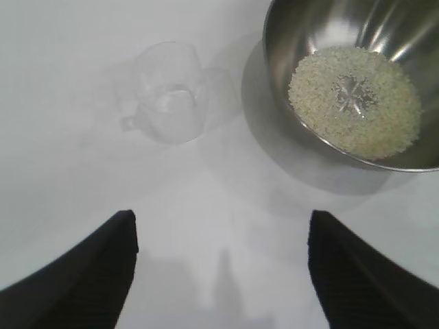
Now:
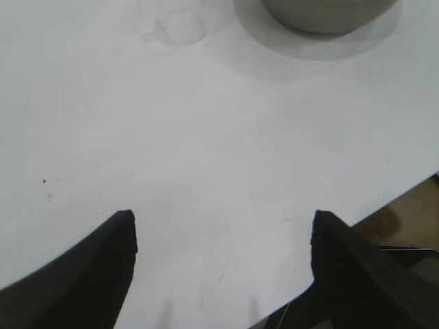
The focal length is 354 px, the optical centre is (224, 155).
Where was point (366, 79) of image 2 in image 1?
[386, 227]
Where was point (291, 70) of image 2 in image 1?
[300, 201]
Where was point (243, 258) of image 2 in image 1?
out of view
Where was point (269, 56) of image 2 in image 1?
[276, 176]
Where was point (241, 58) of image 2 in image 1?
[240, 173]
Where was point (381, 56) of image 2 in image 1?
[407, 197]
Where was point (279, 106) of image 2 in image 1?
[279, 252]
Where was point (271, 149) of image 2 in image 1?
[262, 315]
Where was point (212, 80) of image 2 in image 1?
[202, 201]
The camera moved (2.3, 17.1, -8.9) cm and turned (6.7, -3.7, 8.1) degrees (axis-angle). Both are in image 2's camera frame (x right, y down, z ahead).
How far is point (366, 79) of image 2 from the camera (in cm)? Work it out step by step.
Same point in image 1: (386, 227)
Lens distortion: small
Without the rotation = (386, 227) rotated by (-6.7, 3.7, -8.1) degrees = (432, 247)
Parallax in y = 247 - 79 = 168 px
Pixels from centre = 247 - 155 = 92 px
Depth = (focal length * move down - pixels from centre * move ahead) / parallax = (354 * 17.1 - 92 * (-8.9)) / 168 = (6053.4 - (-818.8)) / 168 = 6872.2 / 168 = 40.9 cm
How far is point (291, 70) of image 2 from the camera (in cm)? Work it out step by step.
Same point in image 1: (300, 201)
Lens distortion: small
Without the rotation = (300, 201) rotated by (-6.7, 3.7, -8.1) degrees = (335, 232)
Parallax in y = 232 - 70 = 162 px
Pixels from centre = 232 - 155 = 77 px
Depth = (focal length * move down - pixels from centre * move ahead) / parallax = (354 * 17.1 - 77 * (-8.9)) / 162 = (6053.4 - (-685.3)) / 162 = 6738.7 / 162 = 41.6 cm
